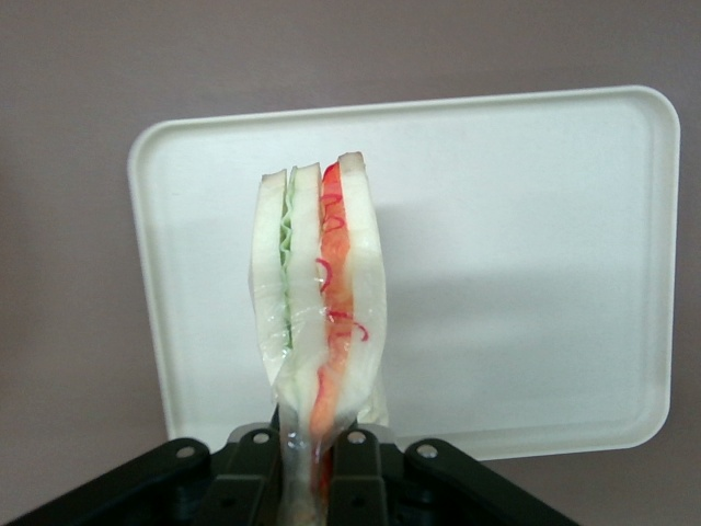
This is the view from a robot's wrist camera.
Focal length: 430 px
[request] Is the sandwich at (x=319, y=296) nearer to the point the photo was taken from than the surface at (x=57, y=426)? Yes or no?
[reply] Yes.
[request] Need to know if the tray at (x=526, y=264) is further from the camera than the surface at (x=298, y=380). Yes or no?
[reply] Yes.
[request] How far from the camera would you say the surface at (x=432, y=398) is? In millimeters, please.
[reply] 327 millimeters from the camera.
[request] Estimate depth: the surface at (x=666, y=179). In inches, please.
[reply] It's about 12.0 inches away.
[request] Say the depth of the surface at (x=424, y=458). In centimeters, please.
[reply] Around 10.6 centimeters.
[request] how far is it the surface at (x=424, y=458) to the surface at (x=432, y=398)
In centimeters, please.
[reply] 23.1 centimeters or so.
